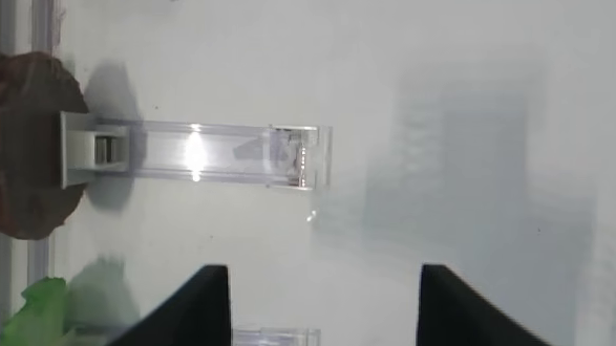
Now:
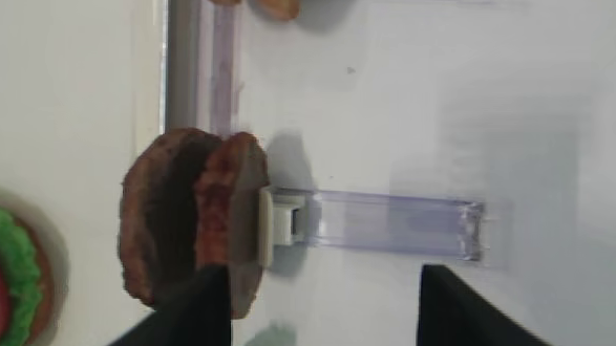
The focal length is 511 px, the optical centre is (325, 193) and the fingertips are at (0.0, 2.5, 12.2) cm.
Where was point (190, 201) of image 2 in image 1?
out of view
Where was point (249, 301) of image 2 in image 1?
[50, 225]
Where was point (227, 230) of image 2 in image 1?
out of view
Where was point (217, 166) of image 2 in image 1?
out of view
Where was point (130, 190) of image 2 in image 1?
out of view
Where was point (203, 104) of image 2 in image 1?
[21, 32]
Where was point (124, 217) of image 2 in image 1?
out of view
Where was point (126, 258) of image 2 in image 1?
out of view
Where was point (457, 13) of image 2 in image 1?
out of view
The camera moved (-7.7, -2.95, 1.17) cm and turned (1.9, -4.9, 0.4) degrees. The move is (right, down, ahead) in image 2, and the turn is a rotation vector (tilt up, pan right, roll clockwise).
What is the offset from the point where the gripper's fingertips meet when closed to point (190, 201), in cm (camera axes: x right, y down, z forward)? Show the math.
Match in image 1: out of view, so can't triangulate
Depth by eye ≈ 25.3 cm
Right of the camera = (x - centre x) · depth / focal length = (190 - 325) · 25.3 / 511 = -6.7 cm
Down from the camera = (y - centre y) · depth / focal length = (201 - 193) · 25.3 / 511 = 0.4 cm
Offset = (right, down, depth) - fingertips = (-6.7, 0.4, 25.3) - (0.0, 2.5, 12.2) = (-6.7, -2.1, 13.1) cm
Between the fingers? no
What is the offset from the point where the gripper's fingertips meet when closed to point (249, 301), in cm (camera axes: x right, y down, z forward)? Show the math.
Match in image 1: (50, 225)
Lens distortion: small
Without the rotation = (50, 225) rotated by (-1.9, 4.9, -0.4) degrees = (104, 242)
Shift in x = 104 - 249 = -145 px
Pixels from centre = 104 - 325 = -221 px
Depth = (focal length · move right - pixels from centre · move ahead) / shift = (511 · (-7.7) - (-221) · 1.17) / (-145) = (-3934.7 - (-258.57)) / (-145) = -3676.13 / (-145) = 25.4 cm
Right of the camera = (x - centre x) · depth / focal length = (249 - 325) · 25.4 / 511 = -3.8 cm
Down from the camera = (y - centre y) · depth / focal length = (301 - 193) · 25.4 / 511 = 5.4 cm
Offset = (right, down, depth) - fingertips = (-3.8, 5.4, 25.4) - (0.0, 2.5, 12.2) = (-3.8, 2.9, 13.2) cm
Between the fingers? no
